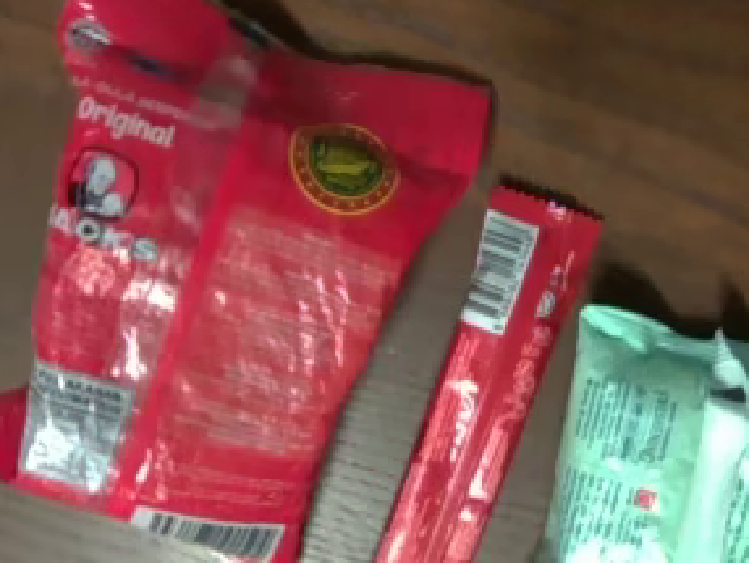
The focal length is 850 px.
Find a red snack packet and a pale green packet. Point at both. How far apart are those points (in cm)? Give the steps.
Red snack packet: pixel (540, 234), depth ≈ 24.2 cm
Pale green packet: pixel (708, 422), depth ≈ 22.7 cm
Gap across the image ≈ 6.7 cm
Depth gap = 24.2 - 22.7 = 1.5 cm
Distance = √(gap across the image² + depth gap²) = √(6.7² + 1.5²) = 6.9 cm
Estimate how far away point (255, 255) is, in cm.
21.6
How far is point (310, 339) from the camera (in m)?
0.23
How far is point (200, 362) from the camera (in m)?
0.22
